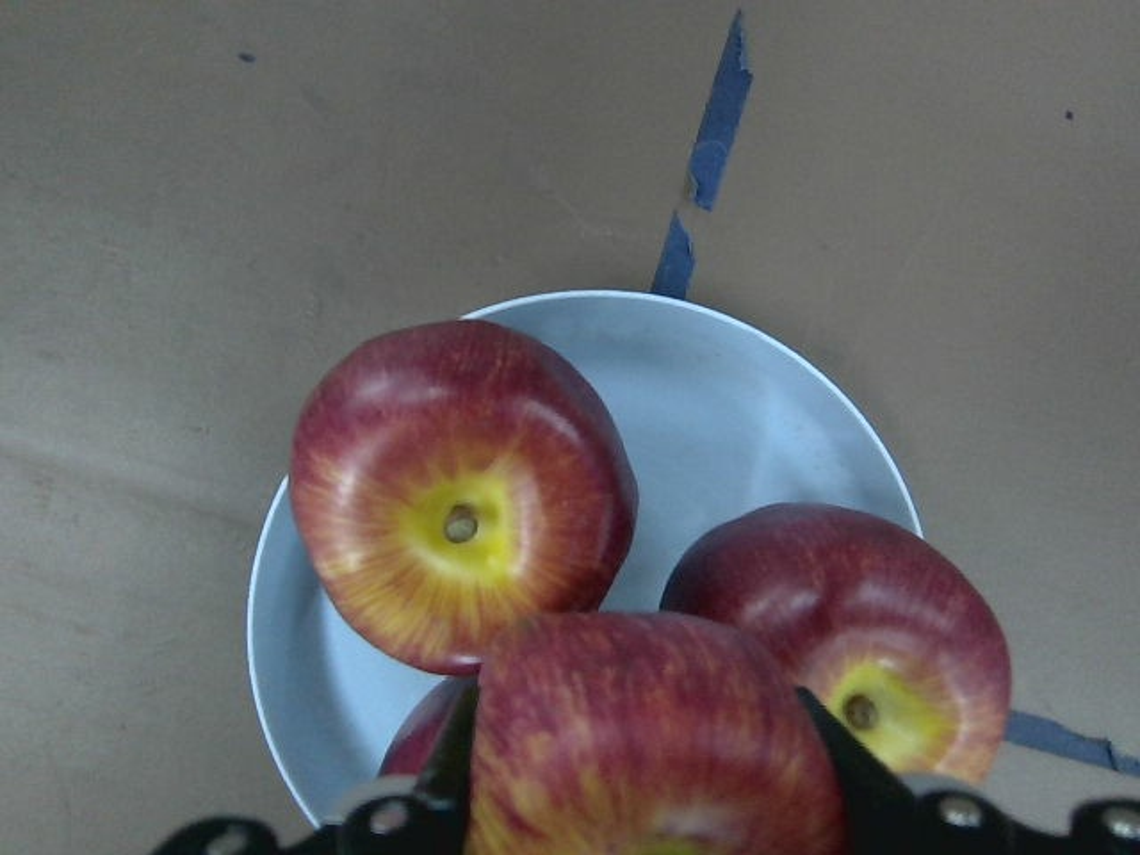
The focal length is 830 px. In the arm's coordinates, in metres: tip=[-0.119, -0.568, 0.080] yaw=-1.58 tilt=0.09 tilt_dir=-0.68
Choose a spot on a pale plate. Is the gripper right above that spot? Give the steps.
Pale plate: at (734, 428)
Where the gripper would land: (635, 727)
Gap right in the picture ≈ 0.037 m
Gap up in the picture ≈ 0.055 m
Picture right, in the arm's axes = (cos(yaw), sin(yaw)) = (cos(-1.58), sin(-1.58)) = (-0.009, -1.000)
Picture up, in the arm's axes = (-sin(yaw), cos(yaw)) = (1.000, -0.009)
Move = gap right × picture right + gap up × picture up = 0.037 × (-0.009, -1.000) + 0.055 × (1.000, -0.009) = (0.055, -0.037) m
Goal = tip + move = (-0.119, -0.568) + (0.055, -0.037) = (-0.064, -0.605) m
Distance to move = √(0.055² + (-0.037)²) = 0.066 m
Lined up (within 0.02 m)? 0.066 ≥ 0.02, so no
